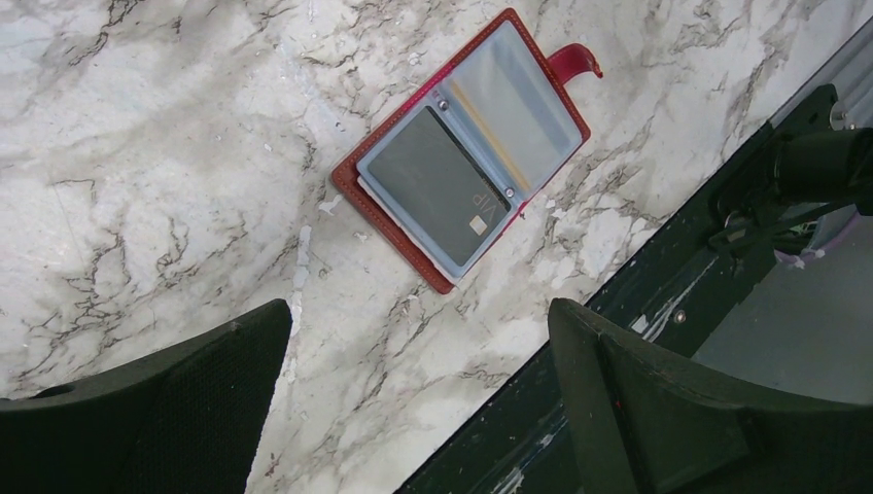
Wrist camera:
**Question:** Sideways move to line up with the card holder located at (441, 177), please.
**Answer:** 0.9cm to the right

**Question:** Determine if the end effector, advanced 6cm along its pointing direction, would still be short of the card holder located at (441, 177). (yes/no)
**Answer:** yes

